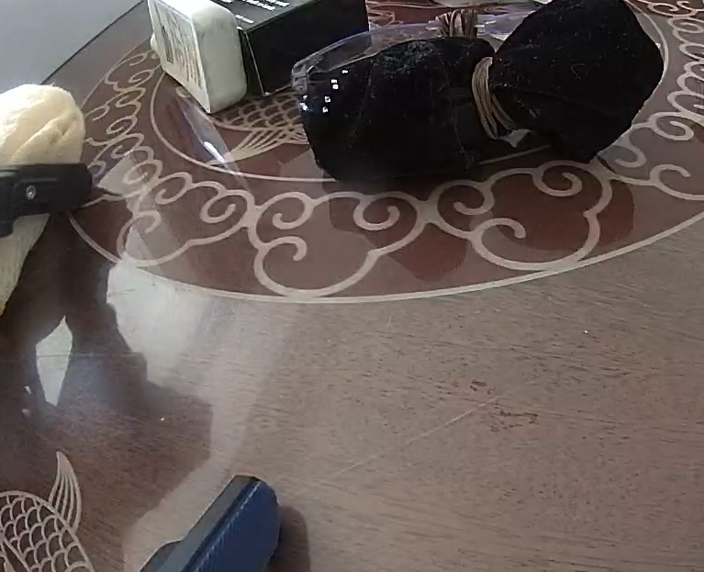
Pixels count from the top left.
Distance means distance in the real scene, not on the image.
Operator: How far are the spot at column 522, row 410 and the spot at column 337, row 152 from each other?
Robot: about 3.8 inches
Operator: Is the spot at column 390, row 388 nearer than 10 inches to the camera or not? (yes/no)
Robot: yes
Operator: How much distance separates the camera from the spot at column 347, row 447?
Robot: about 5.0 inches
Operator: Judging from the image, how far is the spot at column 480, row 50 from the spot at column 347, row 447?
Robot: about 4.7 inches
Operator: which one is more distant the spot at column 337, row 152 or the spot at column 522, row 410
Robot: the spot at column 337, row 152
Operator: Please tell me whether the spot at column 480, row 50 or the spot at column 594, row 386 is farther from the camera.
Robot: the spot at column 480, row 50
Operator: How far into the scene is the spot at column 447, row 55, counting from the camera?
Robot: about 6.0 inches
